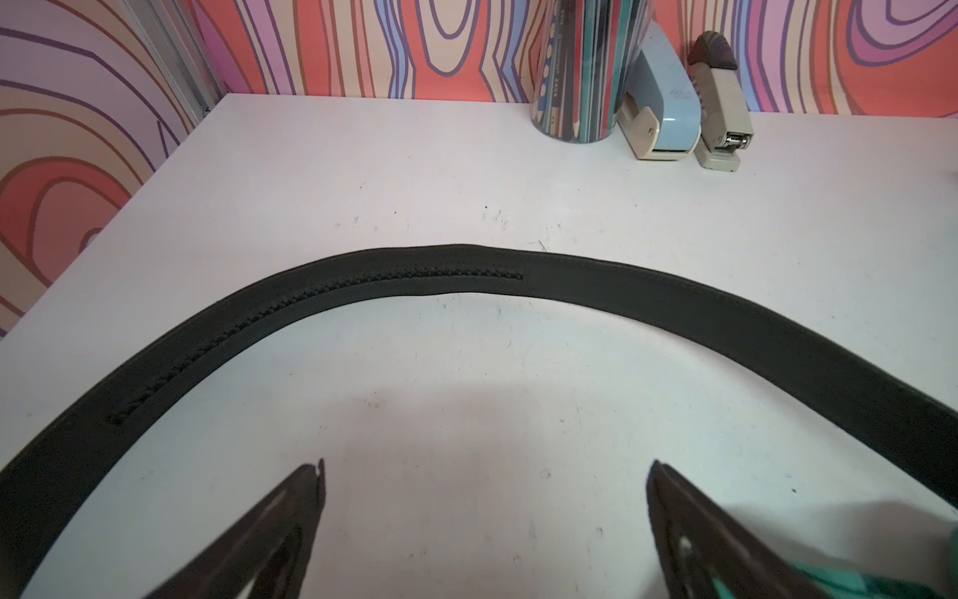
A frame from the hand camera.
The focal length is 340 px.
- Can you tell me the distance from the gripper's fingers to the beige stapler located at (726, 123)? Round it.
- The beige stapler located at (726, 123) lies roughly 13 inches from the fingertips.
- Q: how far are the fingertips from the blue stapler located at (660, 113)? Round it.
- Right now, the blue stapler located at (660, 113) is 12 inches from the gripper tips.
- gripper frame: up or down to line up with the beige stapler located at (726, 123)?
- For pointing at the beige stapler located at (726, 123), the required vertical shift in the tool frame is up.
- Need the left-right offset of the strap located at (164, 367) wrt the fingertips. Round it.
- The TCP must translate sideways to align with the strap located at (164, 367), by 6 inches to the left.
